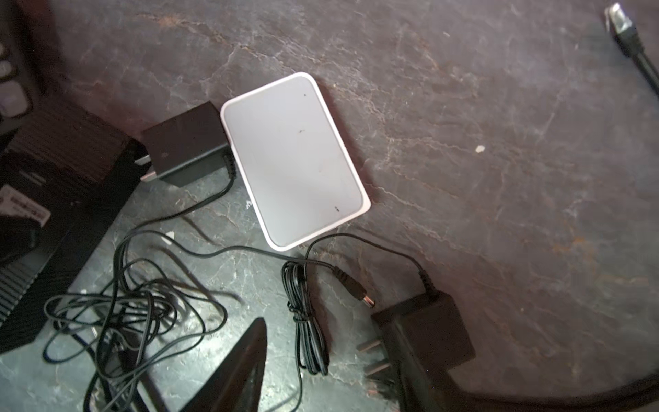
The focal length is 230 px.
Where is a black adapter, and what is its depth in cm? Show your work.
Position in the image: (186, 143)
Opposite edges: (151, 163), (224, 130)
Apparent span = √((224 − 151)² + (163 − 130)²) = 80 px
True span ≈ 4.9 cm
Depth = focal length × true span ÷ apparent span = 230 × 4.9 ÷ 80 = 14.1 cm
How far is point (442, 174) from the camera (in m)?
0.18
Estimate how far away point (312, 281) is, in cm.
16.2
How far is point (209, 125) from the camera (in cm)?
15.2
